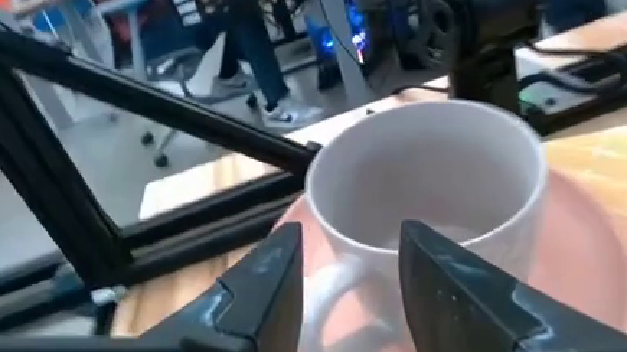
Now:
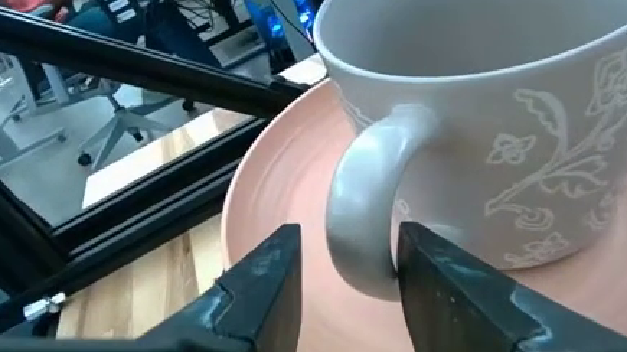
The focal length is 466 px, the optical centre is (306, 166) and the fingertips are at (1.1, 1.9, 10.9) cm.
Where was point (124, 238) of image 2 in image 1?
[176, 251]
